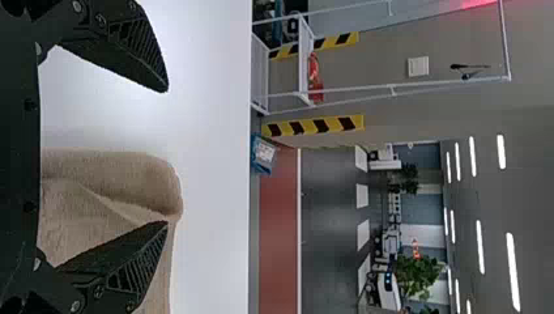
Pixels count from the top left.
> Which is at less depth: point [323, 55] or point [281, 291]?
Pretty sure it's point [323, 55].
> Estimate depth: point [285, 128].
The depth is 222cm.
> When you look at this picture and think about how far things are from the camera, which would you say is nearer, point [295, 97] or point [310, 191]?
The nearer one is point [295, 97].
